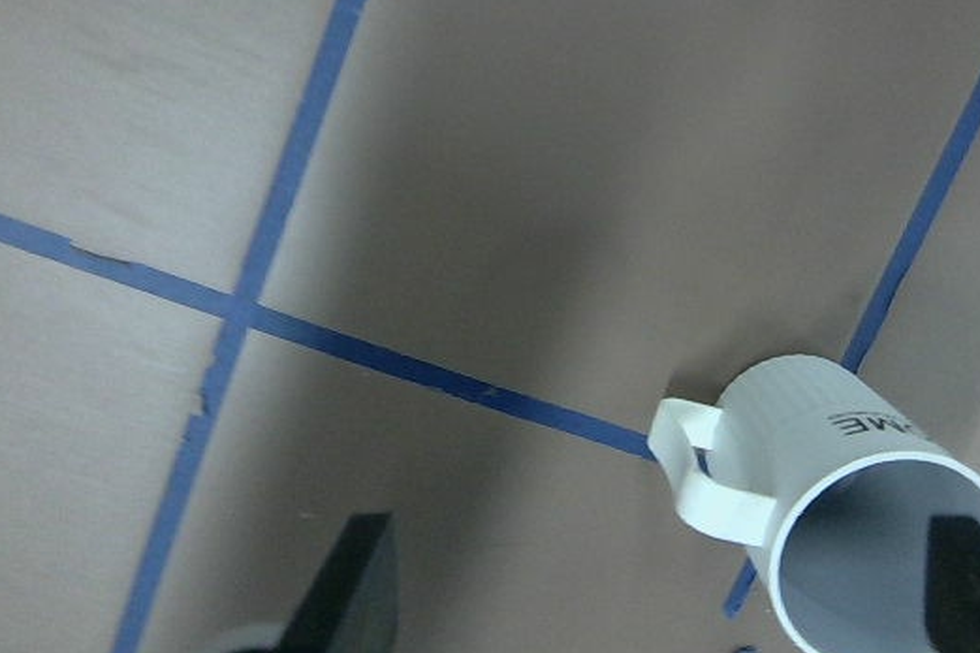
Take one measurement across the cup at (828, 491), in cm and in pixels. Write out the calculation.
Actual size ~ 7.6 cm
Edge pixels: (760, 577), (894, 410)
Size in the image = sqrt((894 - 760)**2 + (577 - 410)**2) = 214 px
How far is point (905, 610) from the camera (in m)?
0.316
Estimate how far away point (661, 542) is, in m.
0.381
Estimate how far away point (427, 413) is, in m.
0.353
